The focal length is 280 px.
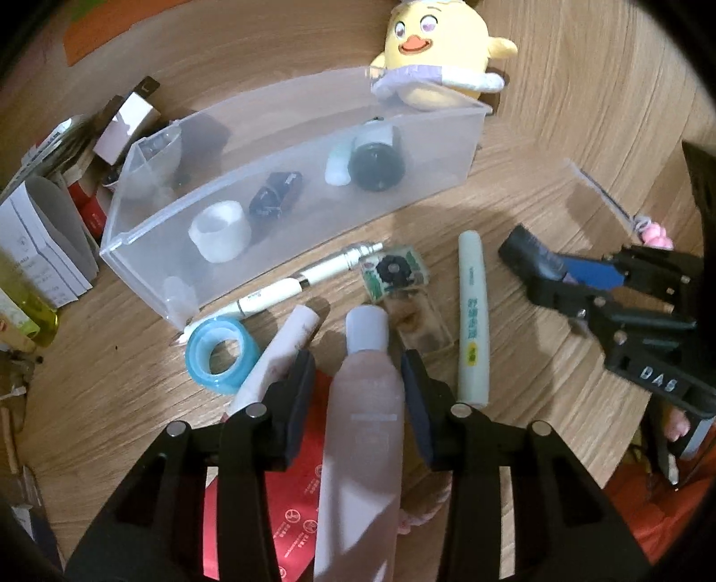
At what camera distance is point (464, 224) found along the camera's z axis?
0.187 metres

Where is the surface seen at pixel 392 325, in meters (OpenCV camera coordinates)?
(0.018, 0.018, 0.138)

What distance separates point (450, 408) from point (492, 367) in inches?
2.75

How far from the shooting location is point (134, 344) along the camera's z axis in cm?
14.1

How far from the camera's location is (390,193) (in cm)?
17.7

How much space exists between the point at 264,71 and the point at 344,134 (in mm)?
273

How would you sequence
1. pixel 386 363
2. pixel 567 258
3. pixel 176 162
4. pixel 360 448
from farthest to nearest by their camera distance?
pixel 176 162 → pixel 567 258 → pixel 386 363 → pixel 360 448

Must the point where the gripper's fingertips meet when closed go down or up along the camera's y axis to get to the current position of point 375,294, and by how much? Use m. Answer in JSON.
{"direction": "up", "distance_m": 0.032}

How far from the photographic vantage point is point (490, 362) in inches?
5.16

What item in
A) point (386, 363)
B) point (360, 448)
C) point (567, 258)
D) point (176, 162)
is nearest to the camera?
point (360, 448)

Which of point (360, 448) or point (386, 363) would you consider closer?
point (360, 448)

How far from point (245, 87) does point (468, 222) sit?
31.7 centimetres

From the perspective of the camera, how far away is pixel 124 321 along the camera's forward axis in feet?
0.495

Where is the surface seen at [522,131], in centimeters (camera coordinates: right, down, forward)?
(23.8, -22.9, 29.6)

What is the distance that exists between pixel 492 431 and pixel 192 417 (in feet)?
0.467

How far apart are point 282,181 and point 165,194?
6.65 inches

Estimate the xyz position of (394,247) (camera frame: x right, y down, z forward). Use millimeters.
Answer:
(22, -25, 163)

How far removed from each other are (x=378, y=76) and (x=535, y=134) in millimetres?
234

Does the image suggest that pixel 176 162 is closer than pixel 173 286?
No

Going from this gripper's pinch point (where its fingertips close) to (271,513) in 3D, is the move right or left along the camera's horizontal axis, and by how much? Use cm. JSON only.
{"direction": "left", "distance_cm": 3.4}

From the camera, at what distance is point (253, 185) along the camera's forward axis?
0.114 meters

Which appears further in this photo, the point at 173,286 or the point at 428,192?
the point at 428,192

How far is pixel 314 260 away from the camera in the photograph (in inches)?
6.75

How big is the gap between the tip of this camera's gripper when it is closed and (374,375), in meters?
0.026

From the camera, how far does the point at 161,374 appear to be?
0.429 feet

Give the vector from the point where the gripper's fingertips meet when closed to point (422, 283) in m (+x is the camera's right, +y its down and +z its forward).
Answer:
(0.035, -0.038, 0.017)

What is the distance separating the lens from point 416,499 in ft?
0.312
